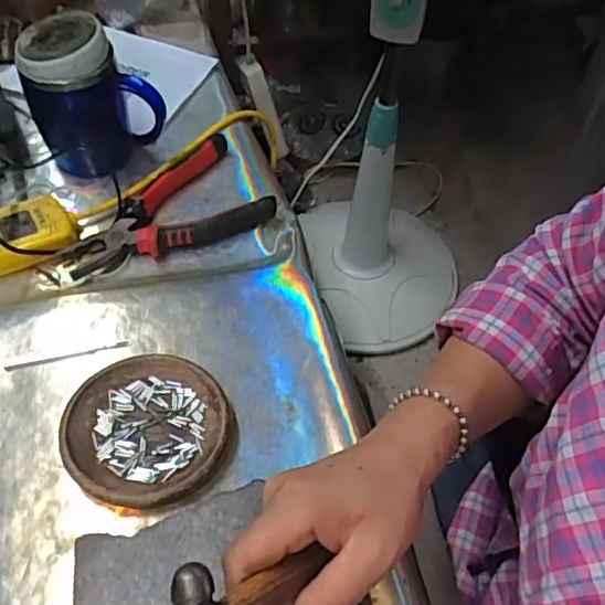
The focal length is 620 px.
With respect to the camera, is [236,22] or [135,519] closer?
[135,519]

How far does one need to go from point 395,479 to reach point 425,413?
0.056 m

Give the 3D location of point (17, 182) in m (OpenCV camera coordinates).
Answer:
(-0.277, -0.116, 0.607)

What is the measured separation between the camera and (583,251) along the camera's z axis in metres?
0.399

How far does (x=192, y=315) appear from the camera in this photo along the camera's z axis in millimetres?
515

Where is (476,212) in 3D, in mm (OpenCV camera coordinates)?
(363, -188, 1302)

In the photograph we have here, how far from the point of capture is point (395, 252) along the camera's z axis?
3.874 ft

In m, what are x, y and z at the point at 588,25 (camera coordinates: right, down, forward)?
(0.661, -0.638, 1.441)

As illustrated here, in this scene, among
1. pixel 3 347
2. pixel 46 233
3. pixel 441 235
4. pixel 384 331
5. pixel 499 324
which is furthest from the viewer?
pixel 441 235

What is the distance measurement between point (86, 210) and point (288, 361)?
0.251 m

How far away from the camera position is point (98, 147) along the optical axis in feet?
1.995

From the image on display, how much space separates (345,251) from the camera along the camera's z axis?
116.2 centimetres

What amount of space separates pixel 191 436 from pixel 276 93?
116.5cm

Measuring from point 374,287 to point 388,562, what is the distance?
2.790 ft

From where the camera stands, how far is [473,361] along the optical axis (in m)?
0.392

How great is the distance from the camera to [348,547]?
1.005ft

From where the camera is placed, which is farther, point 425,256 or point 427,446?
point 425,256

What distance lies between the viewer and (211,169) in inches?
24.85

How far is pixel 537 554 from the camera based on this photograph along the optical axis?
331 mm

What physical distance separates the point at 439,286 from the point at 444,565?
758 millimetres

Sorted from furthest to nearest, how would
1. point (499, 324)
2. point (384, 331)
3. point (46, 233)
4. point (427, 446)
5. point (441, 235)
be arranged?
point (441, 235) → point (384, 331) → point (46, 233) → point (499, 324) → point (427, 446)

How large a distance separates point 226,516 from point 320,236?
912mm
